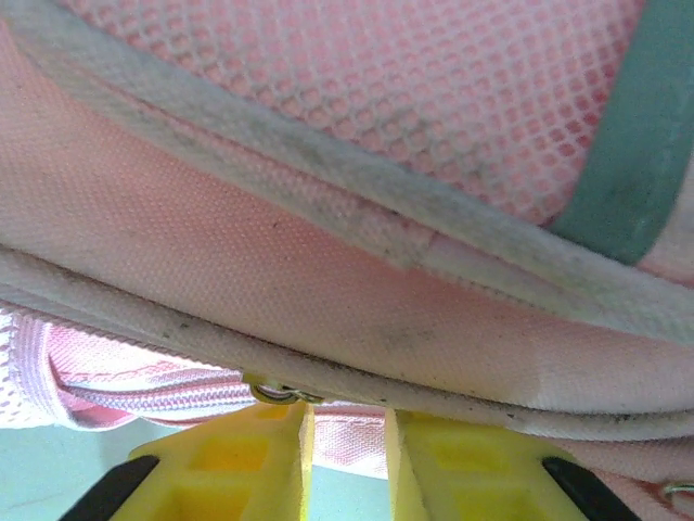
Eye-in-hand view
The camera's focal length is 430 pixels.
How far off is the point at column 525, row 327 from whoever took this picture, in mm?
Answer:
69 millimetres
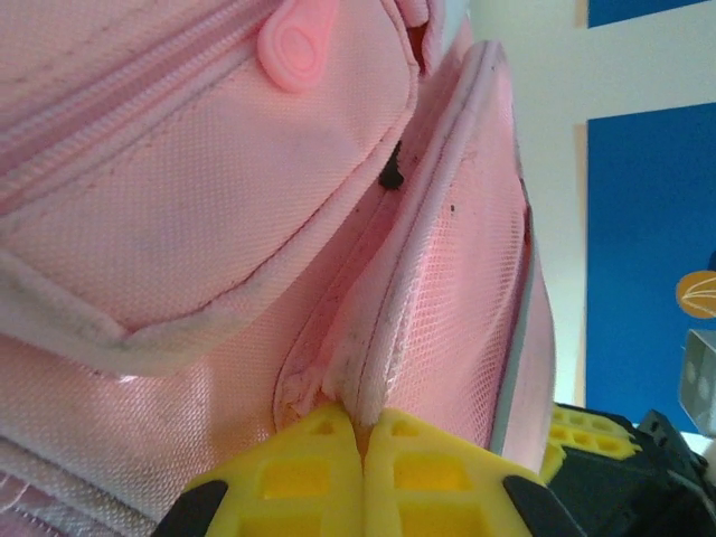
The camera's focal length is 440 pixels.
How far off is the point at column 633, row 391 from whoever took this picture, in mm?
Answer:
601 millimetres
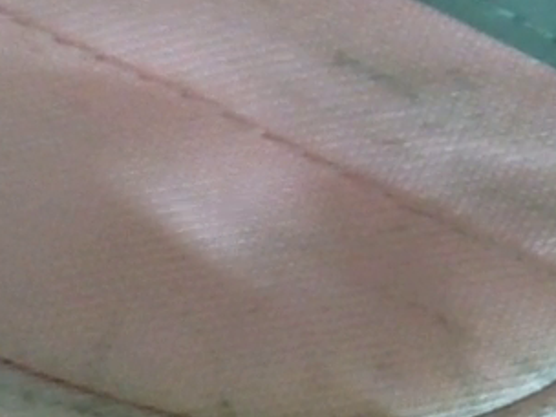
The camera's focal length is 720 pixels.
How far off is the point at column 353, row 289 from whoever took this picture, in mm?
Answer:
89 millimetres
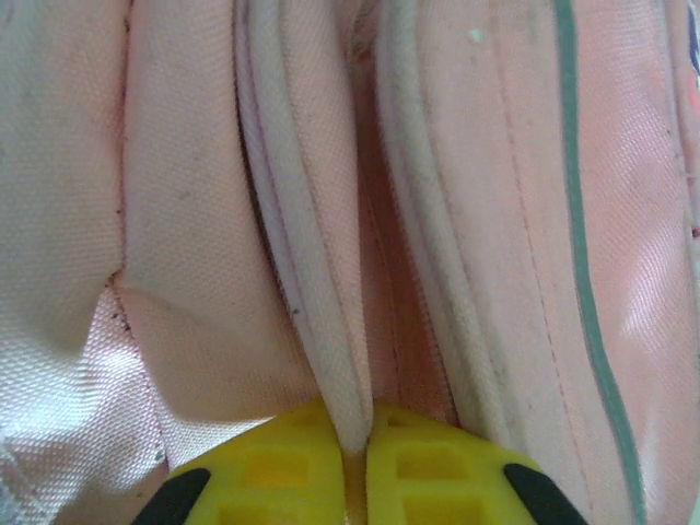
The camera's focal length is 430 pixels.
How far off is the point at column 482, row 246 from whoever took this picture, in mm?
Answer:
84 millimetres
